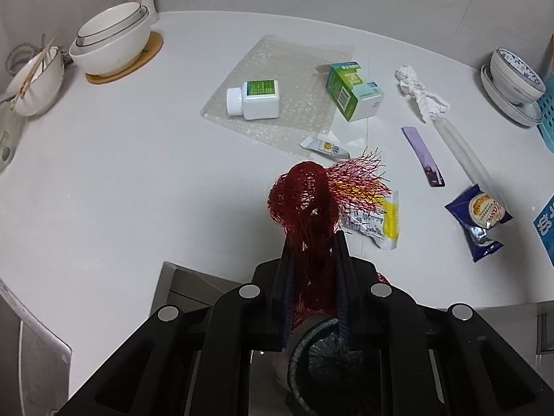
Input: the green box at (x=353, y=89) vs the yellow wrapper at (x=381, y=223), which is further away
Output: the green box
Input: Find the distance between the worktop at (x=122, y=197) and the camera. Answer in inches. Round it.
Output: approximately 10 in
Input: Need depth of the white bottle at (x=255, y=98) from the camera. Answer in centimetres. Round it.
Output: approximately 31 cm
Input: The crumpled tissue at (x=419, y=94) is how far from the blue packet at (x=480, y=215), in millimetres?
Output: approximately 219 mm
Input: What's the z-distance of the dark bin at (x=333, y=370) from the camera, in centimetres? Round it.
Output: approximately 64 cm
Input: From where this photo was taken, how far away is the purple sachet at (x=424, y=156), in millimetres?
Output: approximately 352 mm
